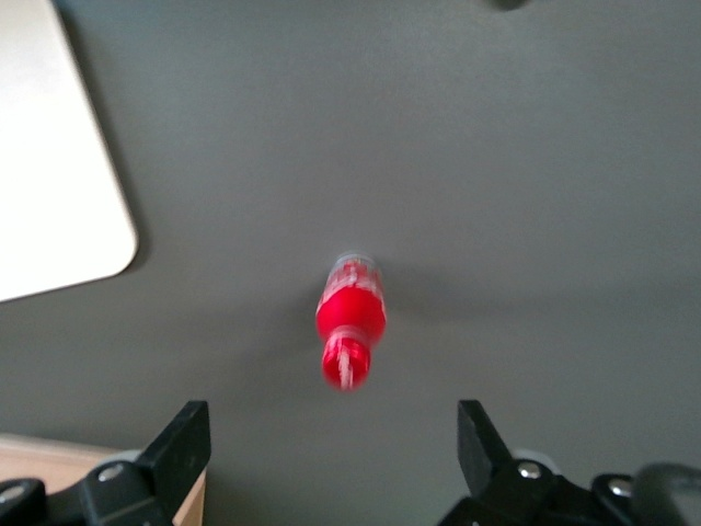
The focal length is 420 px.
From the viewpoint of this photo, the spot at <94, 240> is 15 in away.
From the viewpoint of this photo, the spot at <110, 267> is 16 in away.
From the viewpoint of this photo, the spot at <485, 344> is 16 in away.
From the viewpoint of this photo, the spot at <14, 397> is 17 in away.
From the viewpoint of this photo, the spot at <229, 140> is 15 in away.
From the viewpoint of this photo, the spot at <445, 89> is 14 in away.
